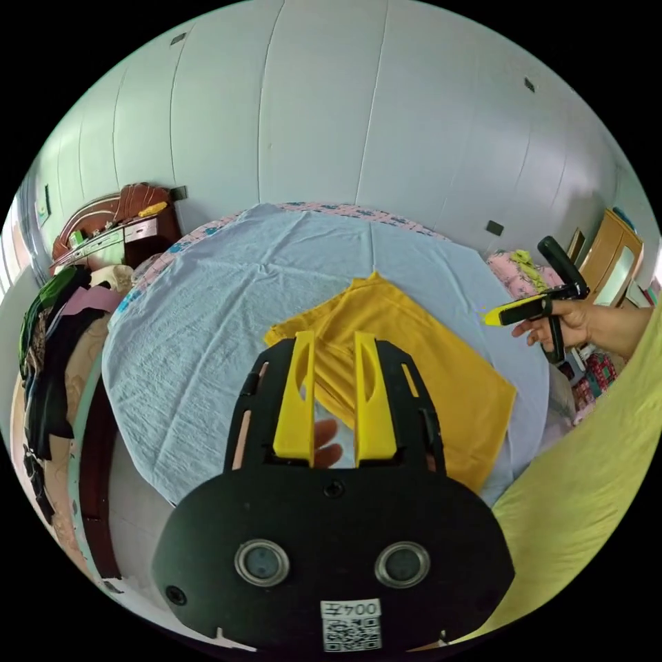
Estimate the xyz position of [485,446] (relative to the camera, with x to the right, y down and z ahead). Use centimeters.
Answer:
(24.1, 17.2, 22.1)

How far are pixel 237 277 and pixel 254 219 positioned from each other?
16.72 inches

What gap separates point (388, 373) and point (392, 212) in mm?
1279

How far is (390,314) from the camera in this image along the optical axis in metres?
0.38

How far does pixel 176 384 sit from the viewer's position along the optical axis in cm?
24.3

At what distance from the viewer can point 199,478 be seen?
171mm

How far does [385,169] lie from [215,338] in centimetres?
119.3

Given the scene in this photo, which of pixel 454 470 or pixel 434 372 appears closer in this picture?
pixel 454 470

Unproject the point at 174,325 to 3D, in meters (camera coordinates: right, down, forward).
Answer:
(-0.319, -0.024, 0.313)

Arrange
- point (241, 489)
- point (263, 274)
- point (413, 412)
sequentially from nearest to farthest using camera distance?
1. point (241, 489)
2. point (413, 412)
3. point (263, 274)

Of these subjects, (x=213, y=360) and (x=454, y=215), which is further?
(x=454, y=215)

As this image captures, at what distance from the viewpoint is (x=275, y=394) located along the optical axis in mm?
79

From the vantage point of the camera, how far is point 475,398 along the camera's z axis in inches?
11.03

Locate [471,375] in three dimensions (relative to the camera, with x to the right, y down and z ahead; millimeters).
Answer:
(262, 71, 312)

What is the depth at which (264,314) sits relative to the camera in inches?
14.14

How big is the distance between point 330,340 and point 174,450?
0.29 m

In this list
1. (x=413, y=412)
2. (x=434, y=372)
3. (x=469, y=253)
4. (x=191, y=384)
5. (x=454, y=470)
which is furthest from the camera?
(x=469, y=253)

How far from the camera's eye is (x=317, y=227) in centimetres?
66.7

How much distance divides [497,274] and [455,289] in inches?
42.04

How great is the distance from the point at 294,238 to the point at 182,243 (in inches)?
17.25

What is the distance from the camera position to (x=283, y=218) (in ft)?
2.31

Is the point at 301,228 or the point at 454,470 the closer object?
the point at 454,470

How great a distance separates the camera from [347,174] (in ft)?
2.81
